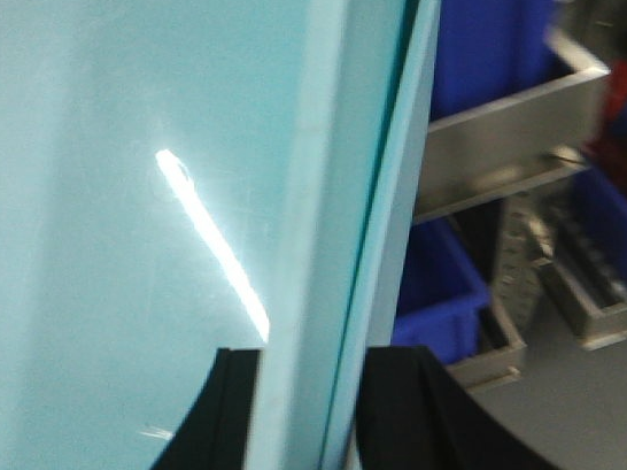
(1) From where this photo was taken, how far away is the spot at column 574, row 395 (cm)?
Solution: 101.7cm
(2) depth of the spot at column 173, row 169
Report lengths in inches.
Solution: 8.3in
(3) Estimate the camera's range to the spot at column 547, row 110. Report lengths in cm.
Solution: 44.9cm
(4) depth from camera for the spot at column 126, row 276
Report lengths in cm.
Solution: 21.6cm
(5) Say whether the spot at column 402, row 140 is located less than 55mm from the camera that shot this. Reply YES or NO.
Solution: NO
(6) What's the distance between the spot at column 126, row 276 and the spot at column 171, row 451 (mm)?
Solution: 144mm
